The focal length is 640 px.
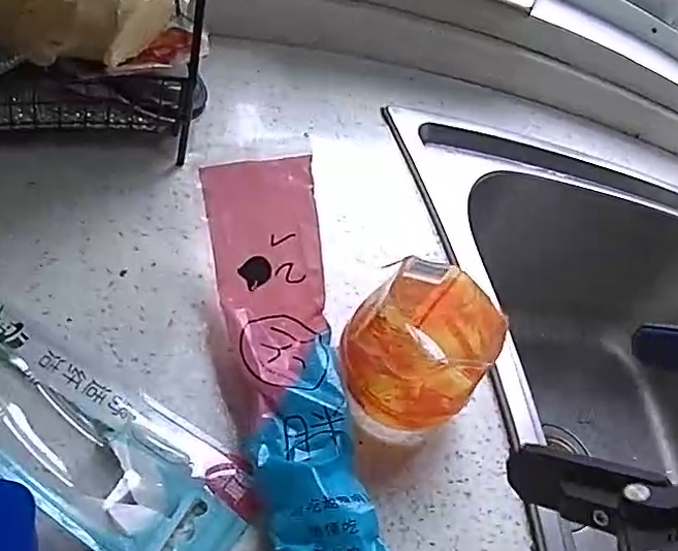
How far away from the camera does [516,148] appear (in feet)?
1.487

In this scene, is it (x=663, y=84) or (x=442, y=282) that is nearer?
(x=442, y=282)

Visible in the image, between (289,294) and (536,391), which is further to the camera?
(536,391)

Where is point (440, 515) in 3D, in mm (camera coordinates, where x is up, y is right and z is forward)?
(-96, 46, 249)

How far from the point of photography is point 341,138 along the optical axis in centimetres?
37.7

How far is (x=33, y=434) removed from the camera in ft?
0.665

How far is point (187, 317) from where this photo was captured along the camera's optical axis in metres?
0.271

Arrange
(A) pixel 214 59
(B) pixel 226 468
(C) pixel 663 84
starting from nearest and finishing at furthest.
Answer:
(B) pixel 226 468 < (A) pixel 214 59 < (C) pixel 663 84

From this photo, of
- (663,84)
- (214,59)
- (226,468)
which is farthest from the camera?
(663,84)

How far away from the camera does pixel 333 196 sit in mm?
345

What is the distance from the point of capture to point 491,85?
49.7 cm

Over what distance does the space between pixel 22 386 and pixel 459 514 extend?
187 millimetres

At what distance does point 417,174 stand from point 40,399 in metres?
0.253

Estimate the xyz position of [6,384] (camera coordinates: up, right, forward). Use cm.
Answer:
(-3.8, -12.4, 21.1)

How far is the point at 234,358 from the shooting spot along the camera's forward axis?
266mm

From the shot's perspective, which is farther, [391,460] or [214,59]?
[214,59]

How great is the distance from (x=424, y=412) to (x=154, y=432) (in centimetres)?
10.9

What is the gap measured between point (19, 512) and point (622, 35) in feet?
2.072

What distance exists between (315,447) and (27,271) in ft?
0.491

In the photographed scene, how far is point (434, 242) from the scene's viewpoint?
1.156 feet

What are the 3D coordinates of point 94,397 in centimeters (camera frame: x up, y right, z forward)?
(-4.5, -9.2, 22.3)

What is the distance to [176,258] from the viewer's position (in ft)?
0.947

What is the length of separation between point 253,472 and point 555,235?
1.185 ft
